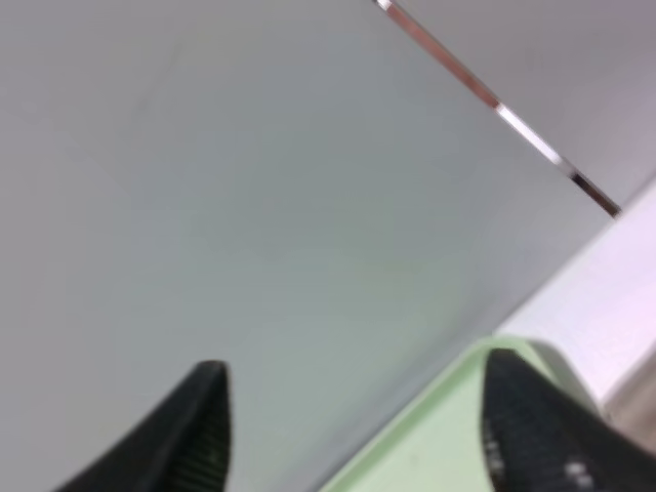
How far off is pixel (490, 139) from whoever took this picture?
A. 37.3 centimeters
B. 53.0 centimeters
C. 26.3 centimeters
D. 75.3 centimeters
A. 37.3 centimeters
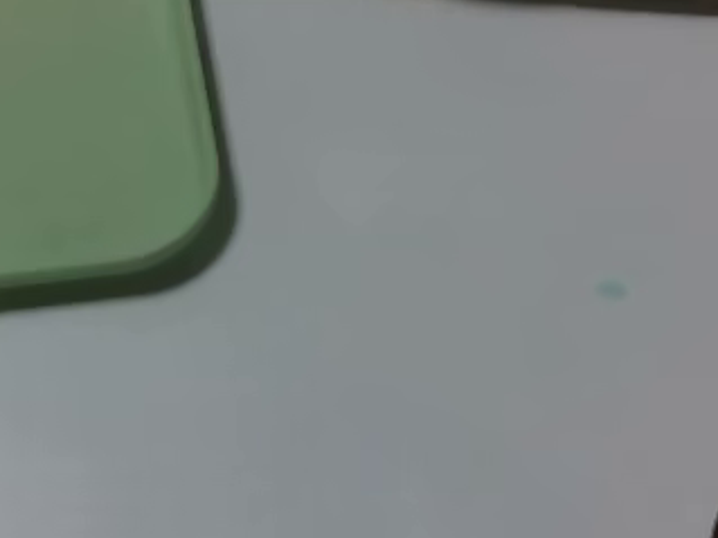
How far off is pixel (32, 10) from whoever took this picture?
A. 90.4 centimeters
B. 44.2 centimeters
B. 44.2 centimeters
